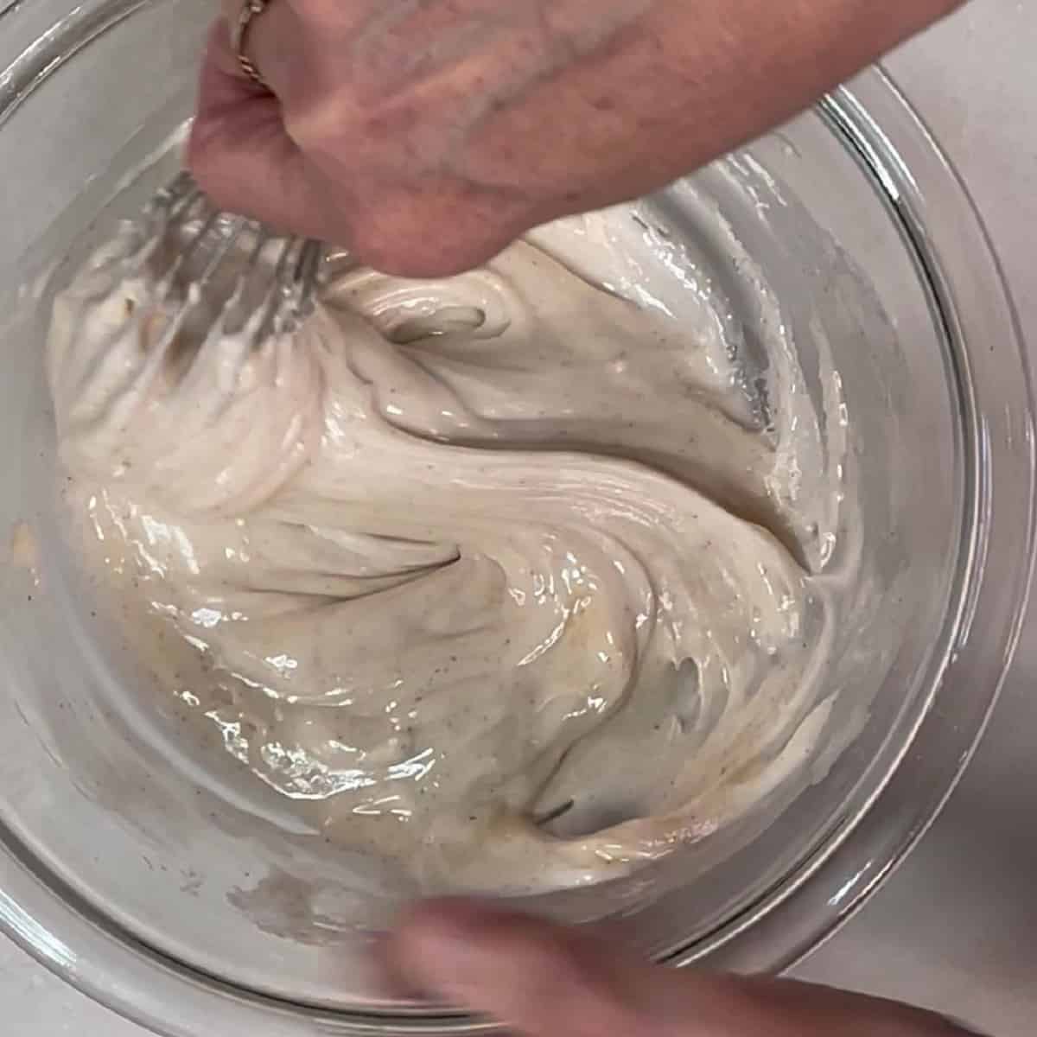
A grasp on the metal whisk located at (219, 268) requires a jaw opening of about 2.2 inches.
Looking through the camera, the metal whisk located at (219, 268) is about 20.6 inches away.
